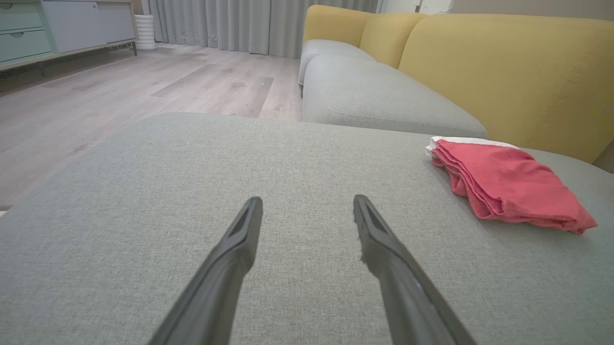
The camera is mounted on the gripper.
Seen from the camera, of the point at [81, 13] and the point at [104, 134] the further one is the point at [81, 13].
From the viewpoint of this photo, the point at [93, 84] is 62.2 inches away.
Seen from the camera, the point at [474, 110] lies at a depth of 33.5 inches.
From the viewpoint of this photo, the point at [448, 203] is 11.1 inches away.
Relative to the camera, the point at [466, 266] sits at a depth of 8.5 inches.
